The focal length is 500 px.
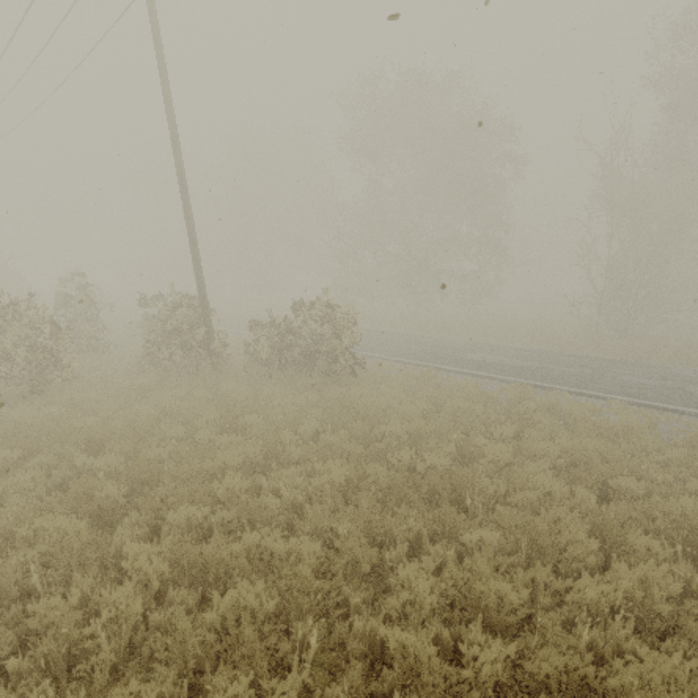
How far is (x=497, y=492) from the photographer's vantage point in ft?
26.0

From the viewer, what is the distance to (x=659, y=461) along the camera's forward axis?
33.4 feet

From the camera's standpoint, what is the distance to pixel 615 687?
3995 millimetres

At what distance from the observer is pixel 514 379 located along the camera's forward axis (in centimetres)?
1639

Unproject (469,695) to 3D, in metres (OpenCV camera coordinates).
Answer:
(1.02, 2.94, 4.15)

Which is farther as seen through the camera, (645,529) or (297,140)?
(297,140)

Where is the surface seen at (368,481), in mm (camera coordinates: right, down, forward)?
(308, 2134, 7954)

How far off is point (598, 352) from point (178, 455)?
20.5 metres

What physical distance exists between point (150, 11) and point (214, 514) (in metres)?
13.1

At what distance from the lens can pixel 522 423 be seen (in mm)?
10867

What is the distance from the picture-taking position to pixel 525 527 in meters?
6.70

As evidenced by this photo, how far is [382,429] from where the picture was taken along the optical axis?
33.4ft

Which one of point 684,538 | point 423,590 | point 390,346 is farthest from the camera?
point 390,346

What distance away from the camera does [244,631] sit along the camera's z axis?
14.8ft

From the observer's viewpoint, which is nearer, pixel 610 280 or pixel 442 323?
pixel 610 280

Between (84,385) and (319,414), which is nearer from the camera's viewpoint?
(319,414)

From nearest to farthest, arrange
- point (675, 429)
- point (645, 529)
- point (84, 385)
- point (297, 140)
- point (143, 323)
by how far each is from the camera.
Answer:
point (645, 529) → point (675, 429) → point (84, 385) → point (143, 323) → point (297, 140)

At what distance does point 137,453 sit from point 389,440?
4.90 m
